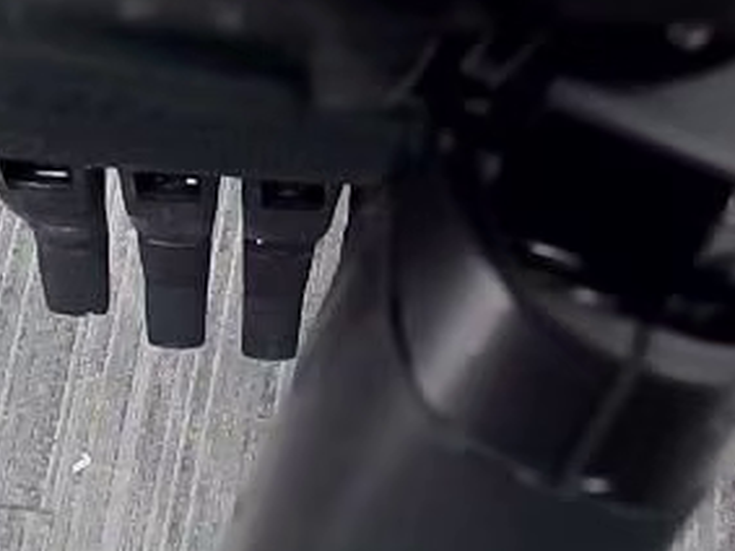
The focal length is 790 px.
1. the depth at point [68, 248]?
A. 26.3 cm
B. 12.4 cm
B. 12.4 cm
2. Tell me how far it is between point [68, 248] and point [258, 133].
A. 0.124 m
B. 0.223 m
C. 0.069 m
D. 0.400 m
C. 0.069 m
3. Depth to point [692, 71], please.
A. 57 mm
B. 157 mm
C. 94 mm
A. 57 mm
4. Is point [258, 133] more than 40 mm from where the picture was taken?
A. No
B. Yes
B. Yes
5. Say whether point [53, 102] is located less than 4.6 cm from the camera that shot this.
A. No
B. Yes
A. No
